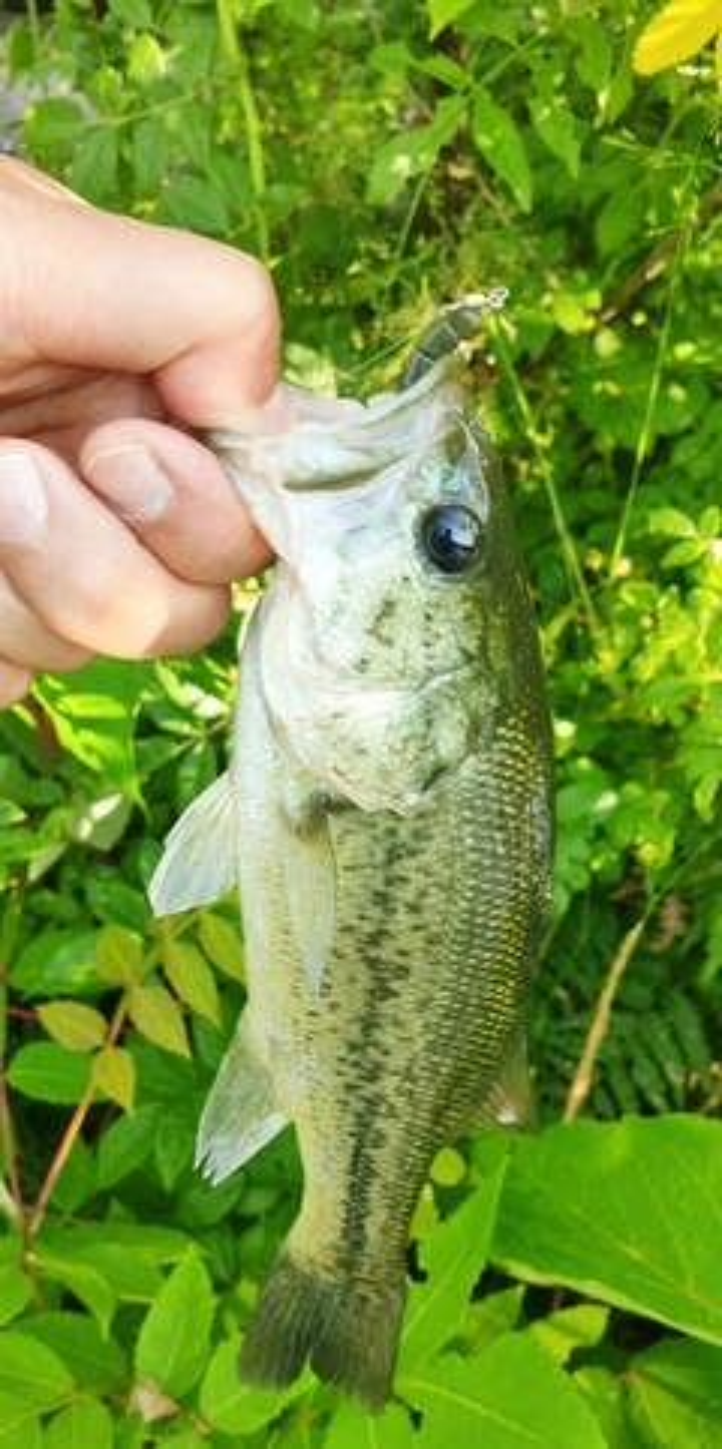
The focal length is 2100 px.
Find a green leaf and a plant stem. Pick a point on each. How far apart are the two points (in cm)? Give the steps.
Green leaf: pixel (449, 1273), depth ≈ 32.3 cm
Plant stem: pixel (549, 485), depth ≈ 41.9 cm
Offset across the image ≈ 13.4 cm
Depth offset = 41.9 − 32.3 = 9.6 cm
Distance = √(offset across the image² + depth offset²) = √(13.4² + 9.6²) = 16.5 cm
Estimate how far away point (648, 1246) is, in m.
0.375
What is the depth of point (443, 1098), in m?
0.313
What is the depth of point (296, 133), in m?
0.449
